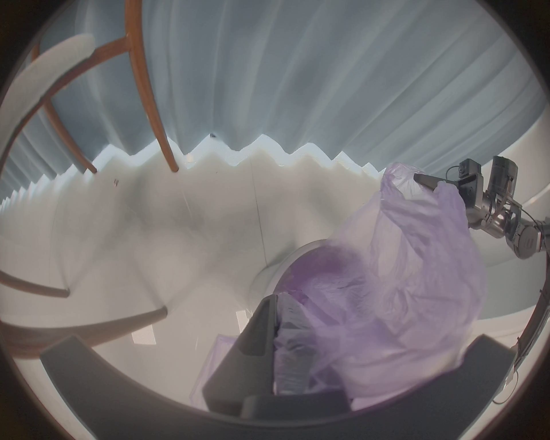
- As seen in the photo, which lies farther from the camera: the surface at (227,310) or the surface at (333,113)?
= surface at (333,113)
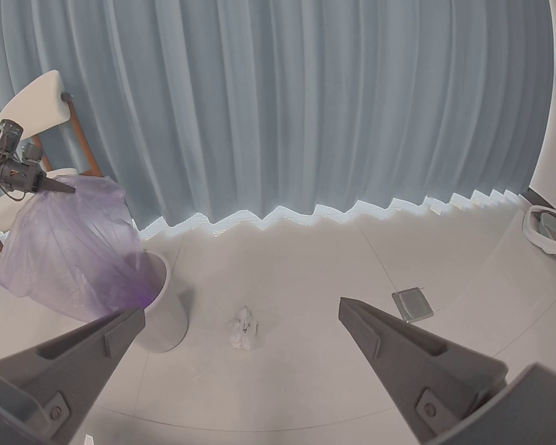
- As seen in the photo, which lies farther from the camera: the surface at (305,389) or the surface at (233,146)?
= surface at (233,146)
